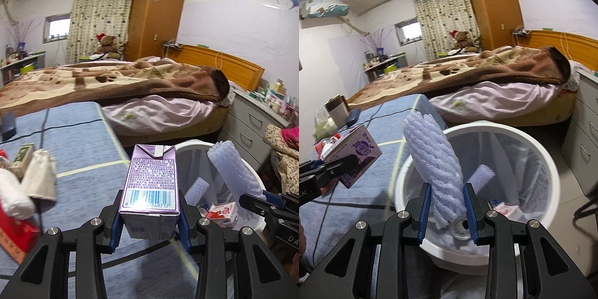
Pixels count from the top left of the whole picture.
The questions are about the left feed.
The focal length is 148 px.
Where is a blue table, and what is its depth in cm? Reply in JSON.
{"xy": [76, 135], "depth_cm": 29.0}
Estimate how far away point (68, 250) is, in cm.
6.0
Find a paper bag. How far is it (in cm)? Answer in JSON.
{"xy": [39, 177], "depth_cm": 16.8}
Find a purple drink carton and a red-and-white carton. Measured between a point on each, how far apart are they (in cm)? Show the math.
Purple drink carton: at (152, 181), depth ≈ 10.0 cm
Red-and-white carton: at (221, 212), depth ≈ 29.0 cm
Offset in the image plane ≈ 19.4 cm
Depth offset = 29.0 − 10.0 = 19.0 cm
Straight-line distance = √(offset in the image plane² + depth offset²) = √(19.4² + 19.0²) = 27.2 cm
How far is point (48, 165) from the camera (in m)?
0.187
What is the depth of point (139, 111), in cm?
60.3
